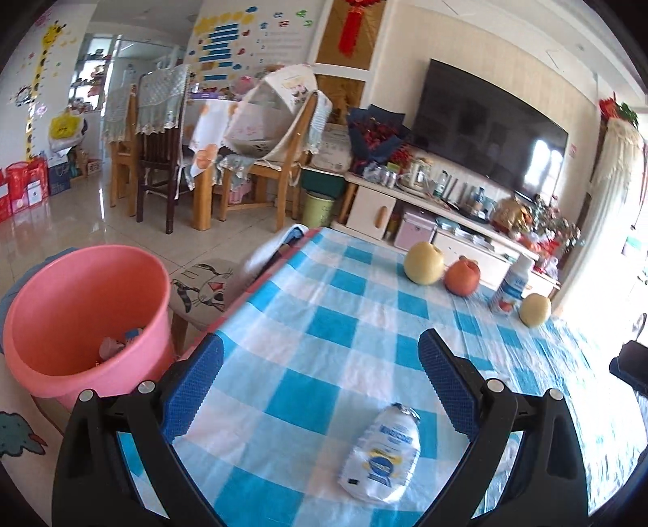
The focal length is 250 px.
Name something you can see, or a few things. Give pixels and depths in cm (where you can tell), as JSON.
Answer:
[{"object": "pink bucket", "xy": [87, 320]}, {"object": "small crumpled white pouch", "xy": [381, 456], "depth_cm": 15.1}]

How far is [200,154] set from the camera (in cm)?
111.5

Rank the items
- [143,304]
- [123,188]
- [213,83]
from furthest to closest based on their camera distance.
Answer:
1. [213,83]
2. [123,188]
3. [143,304]

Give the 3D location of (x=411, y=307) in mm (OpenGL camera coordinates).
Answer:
(146, -69, -375)

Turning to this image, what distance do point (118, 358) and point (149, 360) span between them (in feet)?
0.140

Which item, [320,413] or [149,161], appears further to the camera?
[149,161]

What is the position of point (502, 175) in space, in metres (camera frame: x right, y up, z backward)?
(1.298, 0.633, -1.334)

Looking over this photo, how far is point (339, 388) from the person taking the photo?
22.2 centimetres

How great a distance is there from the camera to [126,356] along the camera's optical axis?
13.6 cm

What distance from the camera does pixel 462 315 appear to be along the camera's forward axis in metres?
0.390

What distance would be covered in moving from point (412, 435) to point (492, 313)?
380 mm

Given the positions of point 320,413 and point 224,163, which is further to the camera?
point 224,163

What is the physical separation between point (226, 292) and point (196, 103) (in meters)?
1.192

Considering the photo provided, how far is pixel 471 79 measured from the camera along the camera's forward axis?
1103 mm

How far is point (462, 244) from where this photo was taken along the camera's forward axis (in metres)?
1.380

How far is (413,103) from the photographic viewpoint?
137.9cm

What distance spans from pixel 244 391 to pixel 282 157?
1.365 meters

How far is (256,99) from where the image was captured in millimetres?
1118
